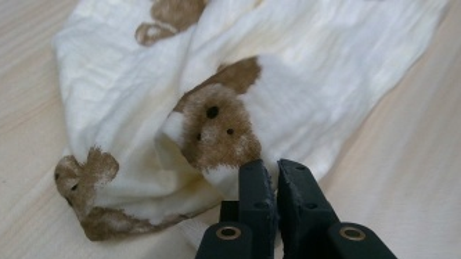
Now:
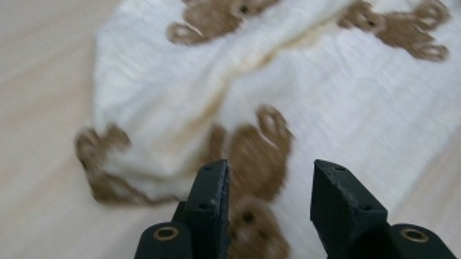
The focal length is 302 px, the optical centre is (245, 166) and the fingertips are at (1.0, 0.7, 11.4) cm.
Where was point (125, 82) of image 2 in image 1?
[98, 94]
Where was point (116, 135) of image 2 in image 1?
[101, 160]
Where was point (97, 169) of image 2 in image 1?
[86, 205]
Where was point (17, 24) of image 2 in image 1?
out of view
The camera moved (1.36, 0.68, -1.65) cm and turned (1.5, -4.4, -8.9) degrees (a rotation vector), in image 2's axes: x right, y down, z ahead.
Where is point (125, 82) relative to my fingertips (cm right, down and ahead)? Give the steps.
Same point in image 1: (98, 94)
Lens distortion: small
Without the rotation = (98, 94) rotated by (-1.5, 4.4, 8.9) degrees = (138, 85)
Parallax in x = 138 - 125 = 13 px
Pixels from centre = 138 - 245 = -107 px
Depth = (focal length * move right - pixels from centre * move ahead) / parallax = (302 * 1.36 - (-107) * (-1.65)) / 13 = (410.72 - 176.55) / 13 = 234.17 / 13 = 18.0 cm
Right of the camera = (x - centre x) * depth / focal length = (125 - 245) * 18.0 / 302 = -7.2 cm
Down from the camera = (y - centre y) * depth / focal length = (82 - 166) * 18.0 / 302 = -5.0 cm
From the fingertips = (right, down, depth) - fingertips = (-7.2, -5.0, 18.0) - (1.0, 0.7, 11.4) = (-8.2, -5.7, 6.6) cm
Would closing now pinch that exact spot? no
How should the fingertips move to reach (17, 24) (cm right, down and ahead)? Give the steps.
Same point in image 1: out of view, so can't triangulate
Depth by eye: about 18.8 cm
Right of the camera: about -14.4 cm
Down from the camera: about -9.0 cm
From the fingertips = (right, down, depth) - fingertips = (-14.4, -9.0, 18.8) - (1.0, 0.7, 11.4) = (-15.4, -9.7, 7.4) cm
Would closing now pinch that exact spot? no
